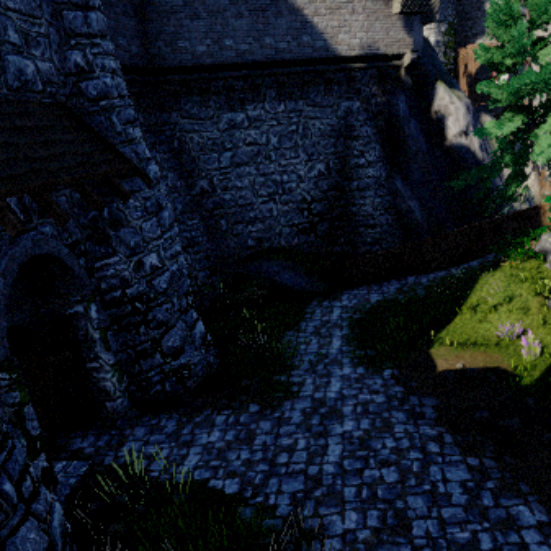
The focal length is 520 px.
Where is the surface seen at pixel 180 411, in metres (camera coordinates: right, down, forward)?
(-2.12, 3.09, 11.48)

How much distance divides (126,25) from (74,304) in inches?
409

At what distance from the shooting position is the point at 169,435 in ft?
35.3

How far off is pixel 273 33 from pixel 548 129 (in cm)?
1015

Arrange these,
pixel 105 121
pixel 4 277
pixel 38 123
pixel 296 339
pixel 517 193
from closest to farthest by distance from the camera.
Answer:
pixel 4 277 < pixel 38 123 < pixel 105 121 < pixel 296 339 < pixel 517 193

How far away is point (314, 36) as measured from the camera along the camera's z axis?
2064 cm

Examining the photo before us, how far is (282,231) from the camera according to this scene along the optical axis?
2199cm

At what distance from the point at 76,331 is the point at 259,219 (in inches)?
456

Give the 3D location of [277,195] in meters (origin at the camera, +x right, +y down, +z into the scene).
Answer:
(0.10, -2.99, 21.63)

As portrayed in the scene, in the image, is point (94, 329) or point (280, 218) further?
point (280, 218)

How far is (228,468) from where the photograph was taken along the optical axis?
9.32 metres

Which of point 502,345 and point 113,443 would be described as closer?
point 113,443

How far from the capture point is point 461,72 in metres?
40.3

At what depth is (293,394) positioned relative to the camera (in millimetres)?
11726

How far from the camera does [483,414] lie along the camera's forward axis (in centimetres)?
982

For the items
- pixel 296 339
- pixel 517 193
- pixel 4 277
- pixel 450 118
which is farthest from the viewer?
pixel 450 118

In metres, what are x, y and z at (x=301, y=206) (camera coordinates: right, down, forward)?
(1.11, -2.62, 22.14)

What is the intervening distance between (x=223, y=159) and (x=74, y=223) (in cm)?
1037

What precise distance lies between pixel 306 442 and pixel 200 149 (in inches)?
524

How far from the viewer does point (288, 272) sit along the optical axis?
20.7 metres

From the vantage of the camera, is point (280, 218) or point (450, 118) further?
point (450, 118)

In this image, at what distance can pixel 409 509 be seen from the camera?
750cm

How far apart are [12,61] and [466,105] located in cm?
1970
